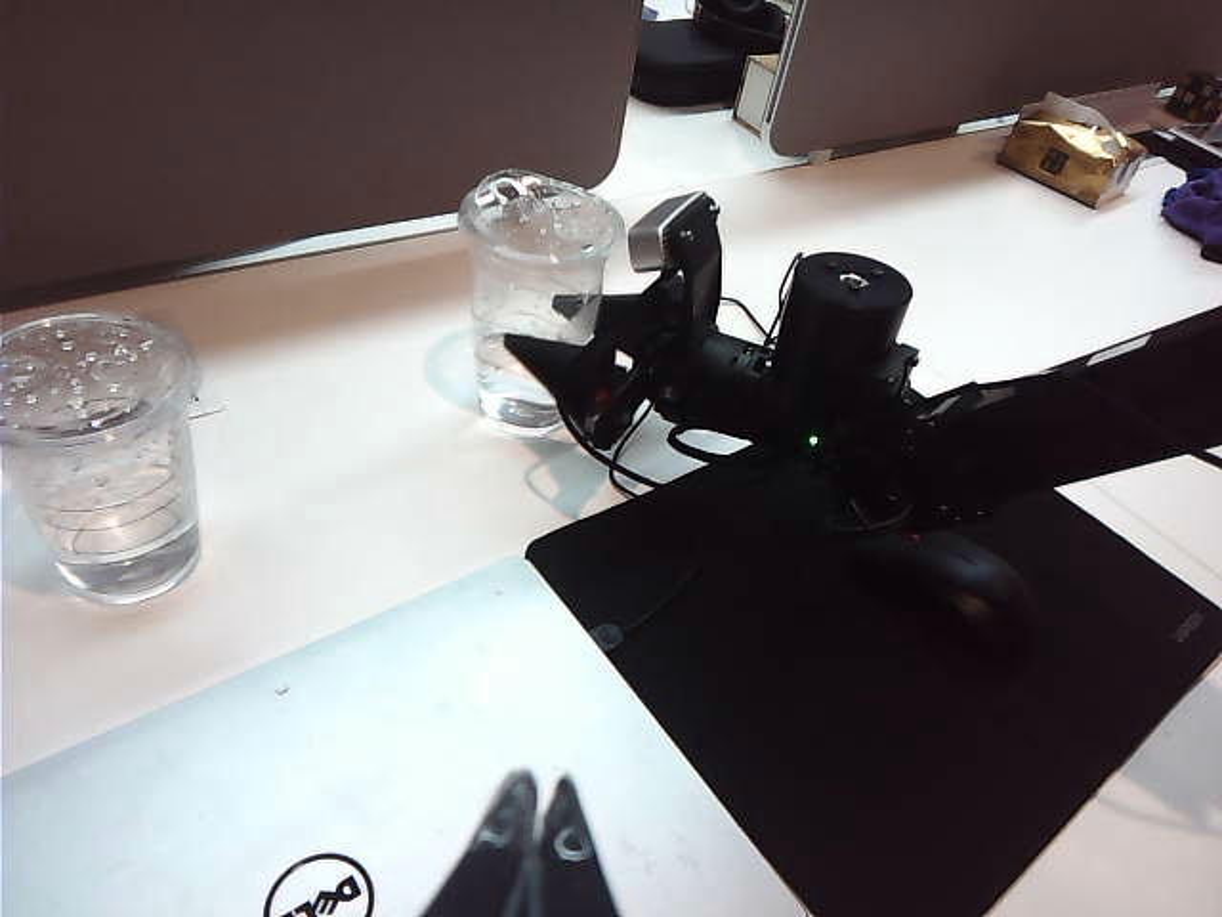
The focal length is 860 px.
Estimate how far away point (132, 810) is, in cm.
35.0
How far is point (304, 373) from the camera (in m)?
0.59
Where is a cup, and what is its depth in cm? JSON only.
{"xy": [96, 386], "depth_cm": 37.9}
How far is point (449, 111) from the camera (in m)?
0.67
